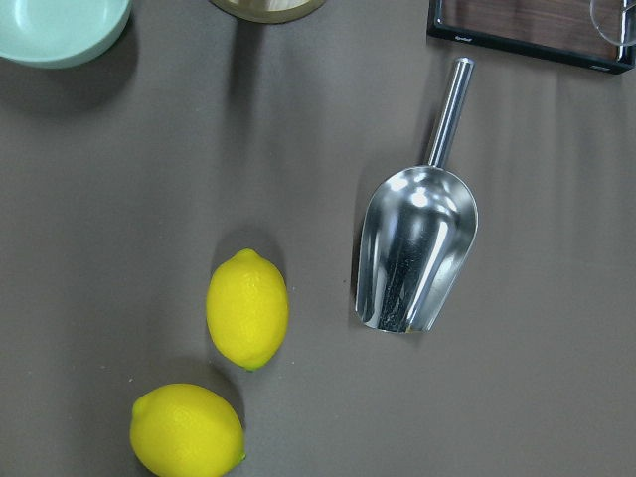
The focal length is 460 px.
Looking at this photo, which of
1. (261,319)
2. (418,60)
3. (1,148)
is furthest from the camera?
(418,60)

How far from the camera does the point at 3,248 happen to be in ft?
1.204

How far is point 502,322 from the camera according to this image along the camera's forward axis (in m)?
0.433

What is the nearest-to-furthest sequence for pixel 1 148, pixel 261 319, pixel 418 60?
pixel 261 319 → pixel 1 148 → pixel 418 60

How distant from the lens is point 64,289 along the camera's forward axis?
37.3cm

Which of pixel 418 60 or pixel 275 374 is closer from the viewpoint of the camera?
pixel 275 374

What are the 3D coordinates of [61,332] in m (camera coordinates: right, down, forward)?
(-0.208, 0.077, 0.371)

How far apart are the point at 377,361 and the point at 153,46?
33.7 centimetres

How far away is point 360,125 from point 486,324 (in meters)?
0.219

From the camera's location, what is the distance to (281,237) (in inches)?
15.90

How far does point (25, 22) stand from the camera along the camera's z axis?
0.370 meters

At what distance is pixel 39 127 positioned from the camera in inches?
14.80

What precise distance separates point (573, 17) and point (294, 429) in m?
0.476

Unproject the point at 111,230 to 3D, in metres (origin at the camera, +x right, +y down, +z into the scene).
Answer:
(-0.172, -0.006, 0.381)

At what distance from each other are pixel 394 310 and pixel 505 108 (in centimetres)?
22.5

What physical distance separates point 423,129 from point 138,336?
31.2 cm

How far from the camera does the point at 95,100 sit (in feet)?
1.261

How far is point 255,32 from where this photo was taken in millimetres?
410

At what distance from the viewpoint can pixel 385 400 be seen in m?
0.411

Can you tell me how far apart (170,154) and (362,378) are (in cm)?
25.7

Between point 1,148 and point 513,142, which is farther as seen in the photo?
point 513,142

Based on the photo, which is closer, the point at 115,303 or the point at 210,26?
the point at 115,303

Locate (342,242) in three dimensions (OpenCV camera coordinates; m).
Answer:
(0.021, 0.005, 0.413)
